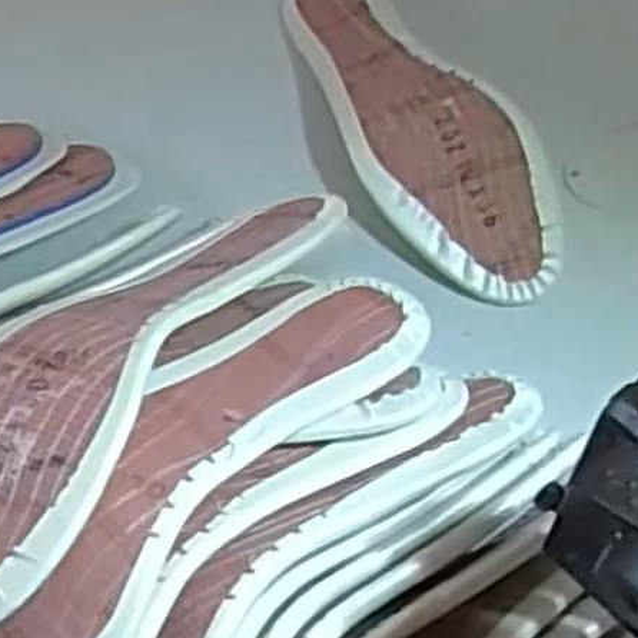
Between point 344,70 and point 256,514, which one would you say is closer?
point 256,514

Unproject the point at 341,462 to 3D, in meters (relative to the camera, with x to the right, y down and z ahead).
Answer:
(0.007, 0.047, 0.360)

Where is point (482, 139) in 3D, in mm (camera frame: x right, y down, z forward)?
(71, -78, 480)

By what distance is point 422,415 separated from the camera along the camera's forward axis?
0.368m

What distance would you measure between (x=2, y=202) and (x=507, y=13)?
0.915ft

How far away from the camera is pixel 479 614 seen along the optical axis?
37.0cm

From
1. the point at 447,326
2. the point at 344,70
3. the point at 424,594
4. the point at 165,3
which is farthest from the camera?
the point at 165,3

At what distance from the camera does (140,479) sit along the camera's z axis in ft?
1.066

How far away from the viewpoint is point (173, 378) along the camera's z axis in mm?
363

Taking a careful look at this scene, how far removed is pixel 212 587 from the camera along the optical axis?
325 millimetres

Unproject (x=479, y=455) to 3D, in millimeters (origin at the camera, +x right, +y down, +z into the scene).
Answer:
(53, 45, 362)

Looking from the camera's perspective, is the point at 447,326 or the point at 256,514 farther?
the point at 447,326

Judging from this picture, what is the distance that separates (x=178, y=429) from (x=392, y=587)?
3.42 inches

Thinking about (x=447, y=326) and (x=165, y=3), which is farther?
(x=165, y=3)

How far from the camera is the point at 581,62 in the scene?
0.550 meters

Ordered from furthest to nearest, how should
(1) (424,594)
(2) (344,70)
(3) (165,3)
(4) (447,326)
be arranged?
(3) (165,3) > (2) (344,70) > (4) (447,326) > (1) (424,594)

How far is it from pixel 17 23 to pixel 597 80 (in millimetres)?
304

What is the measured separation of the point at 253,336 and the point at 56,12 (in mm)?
293

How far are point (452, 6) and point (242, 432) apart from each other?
33.0cm

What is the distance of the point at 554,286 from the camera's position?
0.475 m

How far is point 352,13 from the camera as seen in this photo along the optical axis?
1.800 ft

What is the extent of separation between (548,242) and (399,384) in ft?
0.463

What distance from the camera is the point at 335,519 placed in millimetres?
347
